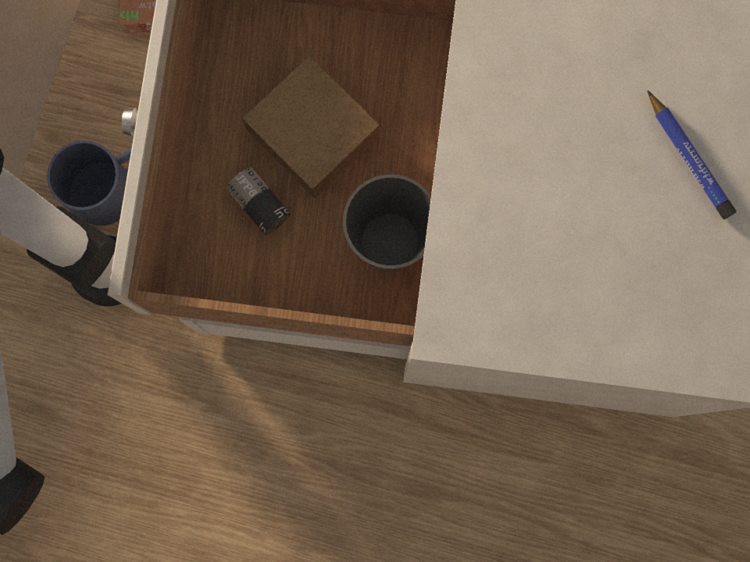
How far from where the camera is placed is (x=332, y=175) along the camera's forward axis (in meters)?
1.140

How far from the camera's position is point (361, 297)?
3.762ft

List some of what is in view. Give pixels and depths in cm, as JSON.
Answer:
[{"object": "mug", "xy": [89, 181], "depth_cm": 134.0}, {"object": "battery", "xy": [258, 200], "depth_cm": 112.8}]

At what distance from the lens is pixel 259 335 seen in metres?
1.236

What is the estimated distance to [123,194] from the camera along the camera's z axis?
1290 millimetres

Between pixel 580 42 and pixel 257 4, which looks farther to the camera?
pixel 257 4

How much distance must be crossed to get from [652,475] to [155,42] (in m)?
0.716

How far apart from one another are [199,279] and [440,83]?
0.317 m

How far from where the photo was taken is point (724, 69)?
3.351ft

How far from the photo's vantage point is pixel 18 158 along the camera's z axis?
2189mm

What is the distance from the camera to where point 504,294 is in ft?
3.256

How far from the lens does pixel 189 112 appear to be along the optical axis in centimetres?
116.7

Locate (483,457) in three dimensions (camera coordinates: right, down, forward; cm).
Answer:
(12.2, 19.9, 129.5)

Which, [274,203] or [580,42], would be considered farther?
[274,203]

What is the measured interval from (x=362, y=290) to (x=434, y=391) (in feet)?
0.696

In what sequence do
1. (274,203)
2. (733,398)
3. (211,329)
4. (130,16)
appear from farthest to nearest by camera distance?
1. (130,16)
2. (211,329)
3. (274,203)
4. (733,398)

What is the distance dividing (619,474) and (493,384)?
234 millimetres

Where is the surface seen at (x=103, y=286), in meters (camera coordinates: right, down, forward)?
(-0.301, 0.006, 1.277)
